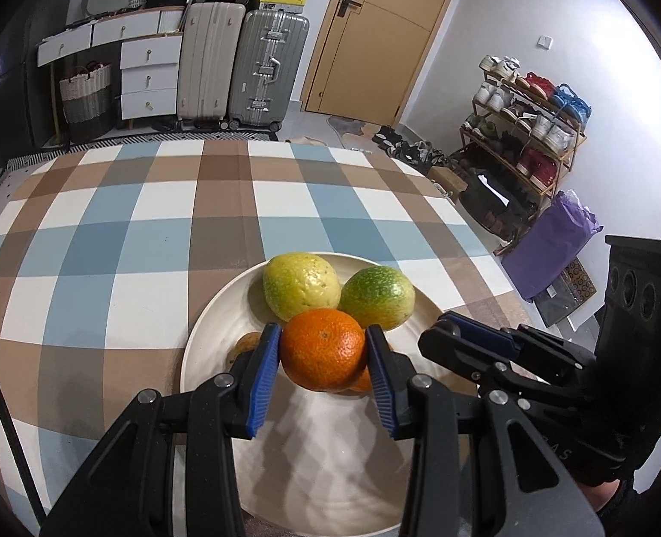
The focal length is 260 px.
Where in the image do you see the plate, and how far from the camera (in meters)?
[210, 336], 0.141 meters

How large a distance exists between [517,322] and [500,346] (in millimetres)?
189

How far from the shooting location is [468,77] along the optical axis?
1.420m

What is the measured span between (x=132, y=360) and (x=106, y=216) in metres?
0.158

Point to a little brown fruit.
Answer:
[246,344]

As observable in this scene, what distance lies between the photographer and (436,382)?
3.13 inches

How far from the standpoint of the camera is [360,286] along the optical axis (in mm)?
176

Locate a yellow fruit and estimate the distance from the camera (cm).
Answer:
[300,284], 15.2 cm

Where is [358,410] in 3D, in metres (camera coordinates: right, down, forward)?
(0.019, 0.094, 0.156)

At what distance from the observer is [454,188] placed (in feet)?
3.871

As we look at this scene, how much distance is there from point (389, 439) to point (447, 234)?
0.914ft

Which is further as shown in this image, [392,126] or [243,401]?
[392,126]

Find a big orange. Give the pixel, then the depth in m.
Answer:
(324, 348), 0.106 m

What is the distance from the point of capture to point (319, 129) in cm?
166.8

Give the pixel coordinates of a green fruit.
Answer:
[379, 295]

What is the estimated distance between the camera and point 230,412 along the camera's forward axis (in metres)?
0.070

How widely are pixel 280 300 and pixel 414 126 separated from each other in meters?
2.478

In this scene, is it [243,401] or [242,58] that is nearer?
[243,401]

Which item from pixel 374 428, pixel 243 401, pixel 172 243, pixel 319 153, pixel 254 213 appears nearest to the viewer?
pixel 243 401

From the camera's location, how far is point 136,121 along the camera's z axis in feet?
3.539

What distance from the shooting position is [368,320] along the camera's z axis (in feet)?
0.557

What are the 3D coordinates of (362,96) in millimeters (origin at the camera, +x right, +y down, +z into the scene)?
(282, -1465, 1894)
